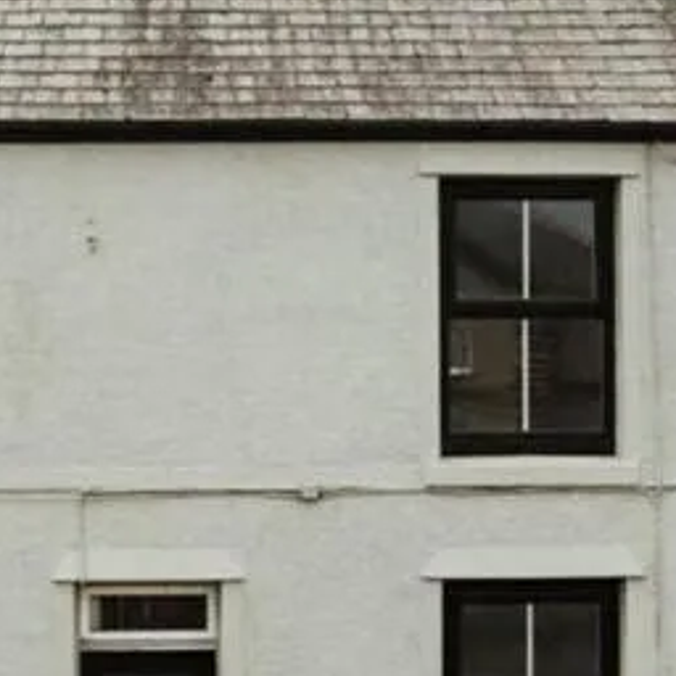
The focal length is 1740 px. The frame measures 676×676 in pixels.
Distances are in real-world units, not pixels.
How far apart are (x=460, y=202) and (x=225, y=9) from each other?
2192 mm

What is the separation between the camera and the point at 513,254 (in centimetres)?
1192

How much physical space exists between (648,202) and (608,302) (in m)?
0.72

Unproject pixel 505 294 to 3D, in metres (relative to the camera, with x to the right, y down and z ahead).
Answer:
(1.13, -0.30, 11.91)

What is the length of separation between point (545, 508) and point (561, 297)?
1426 mm

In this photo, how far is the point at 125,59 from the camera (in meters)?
11.8

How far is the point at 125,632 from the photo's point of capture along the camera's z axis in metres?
11.6

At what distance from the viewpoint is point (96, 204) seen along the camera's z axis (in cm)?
1150

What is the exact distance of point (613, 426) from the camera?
39.2 ft

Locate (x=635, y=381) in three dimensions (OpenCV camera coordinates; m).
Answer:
(1.97, 0.29, 11.84)

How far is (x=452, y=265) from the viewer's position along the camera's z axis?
11.9 m

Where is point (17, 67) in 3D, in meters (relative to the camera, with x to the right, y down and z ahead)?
(-2.18, -1.84, 11.70)

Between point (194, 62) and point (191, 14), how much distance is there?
0.54 meters

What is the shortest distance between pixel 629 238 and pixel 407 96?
1.76 metres

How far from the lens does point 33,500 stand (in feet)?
37.5

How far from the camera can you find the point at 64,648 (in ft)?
37.5

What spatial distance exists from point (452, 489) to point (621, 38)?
11.2 feet

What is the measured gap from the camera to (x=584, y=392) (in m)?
12.0
